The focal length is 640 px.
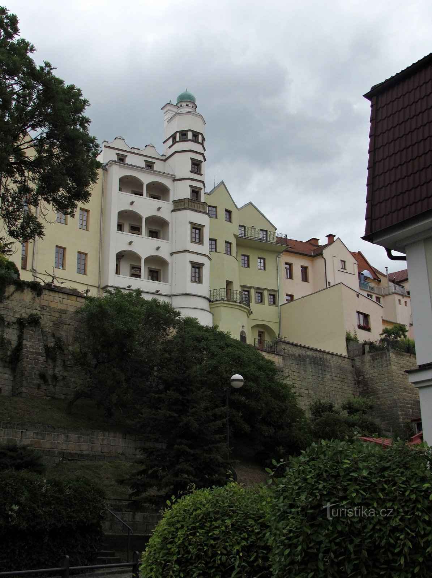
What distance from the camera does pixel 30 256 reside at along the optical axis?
1439 inches

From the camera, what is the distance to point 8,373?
26438 mm

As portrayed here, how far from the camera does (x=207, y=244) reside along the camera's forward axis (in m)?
44.7

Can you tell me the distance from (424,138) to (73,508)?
10.1 meters

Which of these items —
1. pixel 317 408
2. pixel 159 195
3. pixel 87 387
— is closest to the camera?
pixel 87 387

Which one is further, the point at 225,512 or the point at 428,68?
the point at 428,68

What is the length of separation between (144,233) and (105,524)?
2778cm

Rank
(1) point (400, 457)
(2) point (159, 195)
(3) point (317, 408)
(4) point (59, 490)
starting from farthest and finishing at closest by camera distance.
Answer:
(2) point (159, 195) > (3) point (317, 408) > (4) point (59, 490) > (1) point (400, 457)

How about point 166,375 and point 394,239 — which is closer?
point 394,239

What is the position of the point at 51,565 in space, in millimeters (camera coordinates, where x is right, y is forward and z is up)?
(-3336, 13039, -5608)

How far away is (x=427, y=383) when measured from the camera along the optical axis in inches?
334

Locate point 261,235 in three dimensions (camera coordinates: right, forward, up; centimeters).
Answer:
(373, 5241, 437)

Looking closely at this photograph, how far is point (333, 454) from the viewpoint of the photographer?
6.59 meters

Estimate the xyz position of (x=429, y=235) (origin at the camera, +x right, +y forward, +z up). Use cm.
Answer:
(298, 900, 75)

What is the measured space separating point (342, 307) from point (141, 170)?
55.3 feet

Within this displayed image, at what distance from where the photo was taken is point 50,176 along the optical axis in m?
19.8

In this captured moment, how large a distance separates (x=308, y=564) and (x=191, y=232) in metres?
38.6

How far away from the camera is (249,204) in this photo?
53.3 metres

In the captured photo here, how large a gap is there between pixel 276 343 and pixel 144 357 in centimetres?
1373

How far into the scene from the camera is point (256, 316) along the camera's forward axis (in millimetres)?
48750

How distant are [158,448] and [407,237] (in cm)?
1061

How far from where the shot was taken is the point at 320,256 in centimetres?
5469
